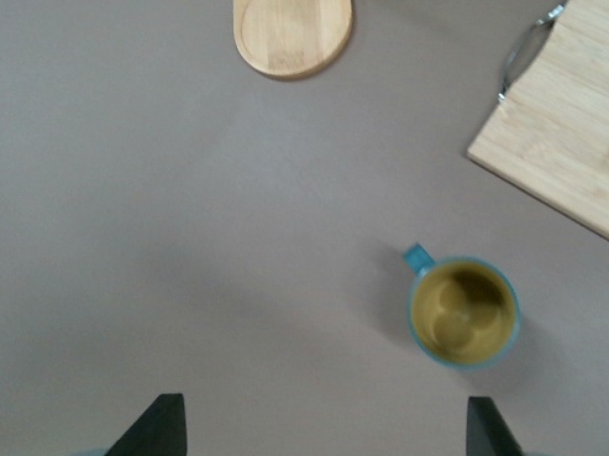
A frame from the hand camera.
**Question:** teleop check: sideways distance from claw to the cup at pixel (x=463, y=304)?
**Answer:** 11.0 centimeters to the right, approximately.

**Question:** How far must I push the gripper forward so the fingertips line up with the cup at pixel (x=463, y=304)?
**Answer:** 28.1 centimeters ahead.

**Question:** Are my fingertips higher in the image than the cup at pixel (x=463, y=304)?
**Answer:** No.

